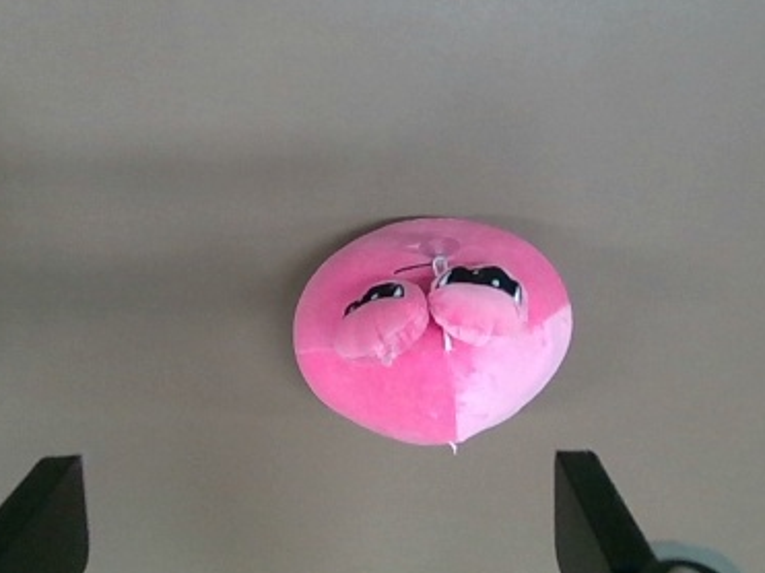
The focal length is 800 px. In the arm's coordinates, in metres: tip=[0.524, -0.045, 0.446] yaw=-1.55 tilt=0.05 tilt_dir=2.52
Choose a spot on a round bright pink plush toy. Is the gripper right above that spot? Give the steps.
Round bright pink plush toy: at (436, 320)
Going straight down, the gripper lands at: (371, 165)
Error right in the image ~ 0.040 m
Error up in the image ~ -0.068 m
Image right, in the arm's axes = (cos(yaw), sin(yaw)) = (cos(-1.55), sin(-1.55)) = (0.021, -1.000)
Image up, in the arm's axes = (-sin(yaw), cos(yaw)) = (1.000, 0.021)
Move = error right * image right + error up * image up = 0.040 * (0.021, -1.000) + (-0.068) * (1.000, 0.021) = (-0.067, -0.041) m
Goal = tip + move = (0.524, -0.045) + (-0.067, -0.041) = (0.457, -0.086) m
Distance to move = sqrt((-0.067)**2 + (-0.041)**2) = 0.079 m
Lined up (within 0.02 m)? 0.079 >= 0.02, so no
